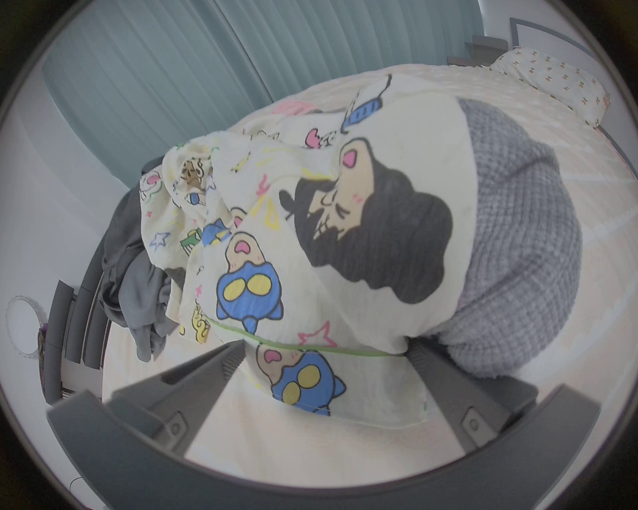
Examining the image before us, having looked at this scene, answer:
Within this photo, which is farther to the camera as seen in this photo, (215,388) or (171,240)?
(171,240)

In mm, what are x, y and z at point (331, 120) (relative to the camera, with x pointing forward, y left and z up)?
(110, -10, 102)

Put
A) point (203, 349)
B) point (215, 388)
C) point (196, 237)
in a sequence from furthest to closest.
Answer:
point (196, 237)
point (203, 349)
point (215, 388)

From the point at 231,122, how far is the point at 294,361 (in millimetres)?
1443

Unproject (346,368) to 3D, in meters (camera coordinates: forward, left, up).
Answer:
(0.078, -0.014, -0.058)

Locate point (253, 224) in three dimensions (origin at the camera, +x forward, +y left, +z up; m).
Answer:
(0.088, 0.035, 0.016)

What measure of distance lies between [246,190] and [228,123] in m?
1.374

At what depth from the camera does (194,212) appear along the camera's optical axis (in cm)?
14.5

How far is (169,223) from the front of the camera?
0.148 metres

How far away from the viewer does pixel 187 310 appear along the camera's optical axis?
5.25 inches

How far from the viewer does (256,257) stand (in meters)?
0.088

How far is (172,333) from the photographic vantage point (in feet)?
0.469

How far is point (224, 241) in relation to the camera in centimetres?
10.0

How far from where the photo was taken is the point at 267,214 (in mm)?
82

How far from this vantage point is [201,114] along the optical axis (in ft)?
2.765

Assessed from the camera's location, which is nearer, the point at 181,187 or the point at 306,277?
the point at 306,277

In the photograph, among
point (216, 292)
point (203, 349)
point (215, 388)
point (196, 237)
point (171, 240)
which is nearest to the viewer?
point (215, 388)

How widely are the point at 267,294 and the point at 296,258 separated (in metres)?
0.025

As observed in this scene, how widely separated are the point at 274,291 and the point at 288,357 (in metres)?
0.037

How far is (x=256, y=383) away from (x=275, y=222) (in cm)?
9.7

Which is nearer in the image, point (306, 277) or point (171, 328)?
point (306, 277)

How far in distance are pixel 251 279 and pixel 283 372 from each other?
5.5 cm

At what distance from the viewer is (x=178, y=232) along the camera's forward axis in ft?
0.503
